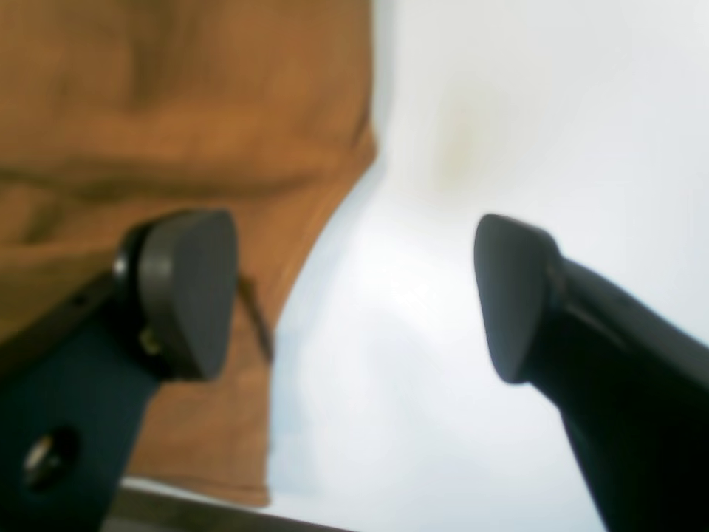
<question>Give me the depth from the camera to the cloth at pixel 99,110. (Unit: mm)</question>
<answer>Maybe 158 mm.</answer>
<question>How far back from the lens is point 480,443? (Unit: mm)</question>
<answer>Looks like 230 mm.</answer>
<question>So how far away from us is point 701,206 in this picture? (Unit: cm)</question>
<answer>Looks like 18.4 cm.</answer>
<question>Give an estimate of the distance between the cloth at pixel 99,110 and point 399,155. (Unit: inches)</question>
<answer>Best guess: 4.8 in.</answer>
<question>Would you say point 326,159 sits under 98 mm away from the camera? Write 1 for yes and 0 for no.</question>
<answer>0</answer>
